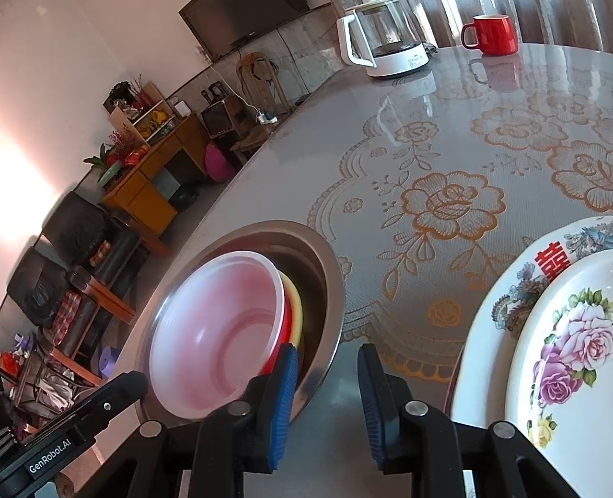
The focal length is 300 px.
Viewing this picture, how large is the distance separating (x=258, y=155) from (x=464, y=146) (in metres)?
0.342

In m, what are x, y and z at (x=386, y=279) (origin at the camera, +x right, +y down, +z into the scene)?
(0.056, 0.021, 0.203)

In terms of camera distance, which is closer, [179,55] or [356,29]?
[356,29]

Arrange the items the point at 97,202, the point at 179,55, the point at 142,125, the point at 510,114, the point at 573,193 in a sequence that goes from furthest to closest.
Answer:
the point at 142,125, the point at 97,202, the point at 179,55, the point at 510,114, the point at 573,193

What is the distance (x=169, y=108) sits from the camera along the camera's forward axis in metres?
2.594

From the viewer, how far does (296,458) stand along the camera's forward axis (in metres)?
0.144

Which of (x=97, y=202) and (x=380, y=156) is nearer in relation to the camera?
(x=380, y=156)

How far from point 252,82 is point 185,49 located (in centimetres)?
77.4

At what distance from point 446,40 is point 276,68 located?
1228 mm

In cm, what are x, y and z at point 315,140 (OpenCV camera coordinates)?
(1.2, -16.5, 42.5)

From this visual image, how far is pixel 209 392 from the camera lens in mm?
169

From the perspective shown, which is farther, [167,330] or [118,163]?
[118,163]

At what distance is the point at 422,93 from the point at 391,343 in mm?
400

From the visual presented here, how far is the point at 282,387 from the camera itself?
0.292 ft

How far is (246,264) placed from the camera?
180mm

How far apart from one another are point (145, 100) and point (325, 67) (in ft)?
6.468

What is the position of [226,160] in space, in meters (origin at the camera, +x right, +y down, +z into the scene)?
(-0.731, -0.816, 2.554)

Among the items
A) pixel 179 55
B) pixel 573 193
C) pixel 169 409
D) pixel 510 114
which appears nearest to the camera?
pixel 169 409

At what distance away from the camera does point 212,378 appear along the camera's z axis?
0.179 metres

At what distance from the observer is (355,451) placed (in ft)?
0.436

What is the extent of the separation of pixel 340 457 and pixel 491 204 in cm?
21.0

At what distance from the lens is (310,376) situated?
123 millimetres

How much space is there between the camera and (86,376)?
172.5cm
